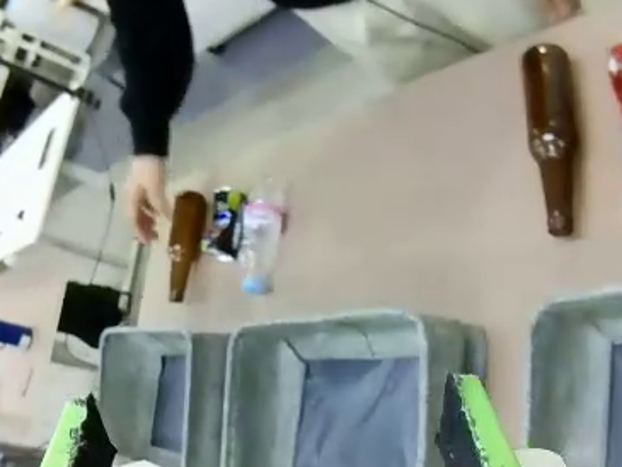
depth to pixel [190, 404] (inches): 29.9
camera depth of pixel [63, 442] (inches): 4.6
larger camera distance pixel [498, 166] or pixel [387, 116]: pixel [387, 116]
pixel [86, 358] depth (inches): 78.1
range to pixel [293, 464] (inches): 28.6
